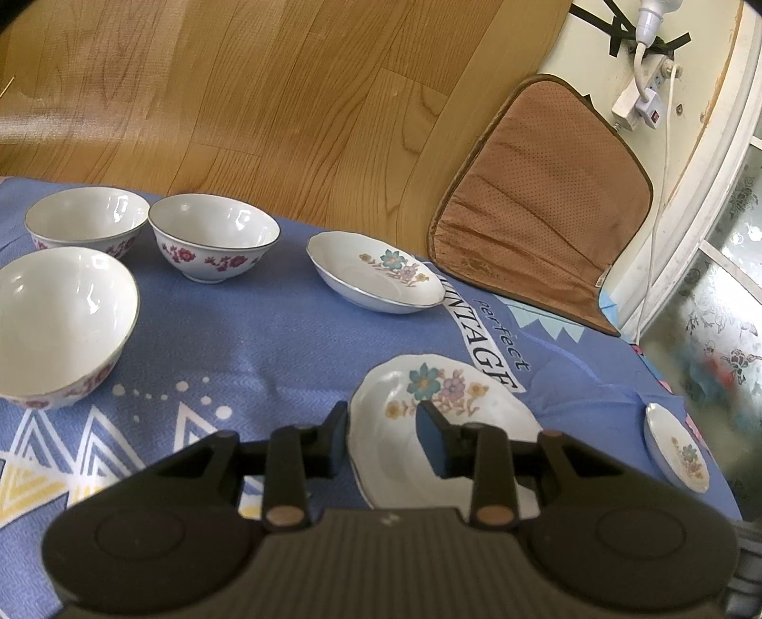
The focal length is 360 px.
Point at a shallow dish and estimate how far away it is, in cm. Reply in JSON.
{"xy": [369, 272], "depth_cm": 30.6}
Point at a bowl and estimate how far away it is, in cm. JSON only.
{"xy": [234, 233], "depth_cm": 22.7}
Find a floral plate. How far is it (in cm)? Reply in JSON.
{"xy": [395, 475], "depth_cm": 14.7}
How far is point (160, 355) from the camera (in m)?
0.147
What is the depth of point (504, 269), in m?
0.456
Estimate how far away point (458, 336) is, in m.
0.274
